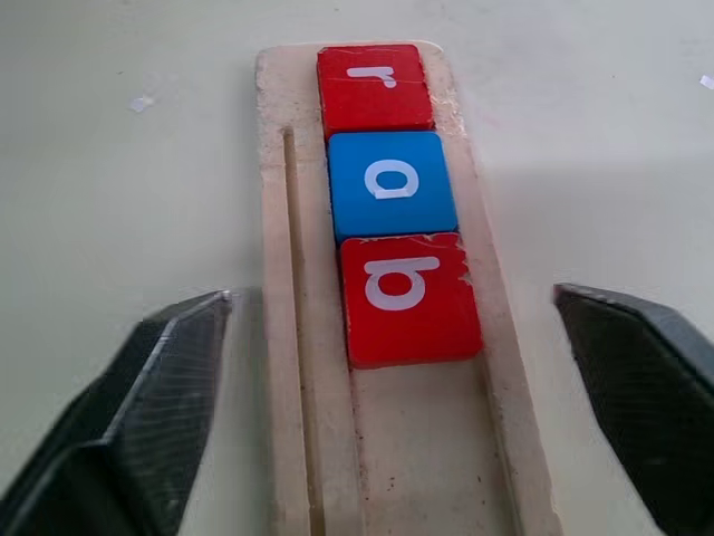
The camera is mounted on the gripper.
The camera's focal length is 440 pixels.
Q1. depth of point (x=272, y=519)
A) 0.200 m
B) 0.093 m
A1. B) 0.093 m

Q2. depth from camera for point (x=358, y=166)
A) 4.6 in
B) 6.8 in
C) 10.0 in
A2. A) 4.6 in

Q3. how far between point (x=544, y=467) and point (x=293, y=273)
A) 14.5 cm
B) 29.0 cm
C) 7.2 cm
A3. C) 7.2 cm

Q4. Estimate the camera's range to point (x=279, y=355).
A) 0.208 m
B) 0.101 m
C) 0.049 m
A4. B) 0.101 m

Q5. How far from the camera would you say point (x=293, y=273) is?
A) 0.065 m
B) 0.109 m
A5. B) 0.109 m

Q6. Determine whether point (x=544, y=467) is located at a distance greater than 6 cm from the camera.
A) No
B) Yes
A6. B) Yes

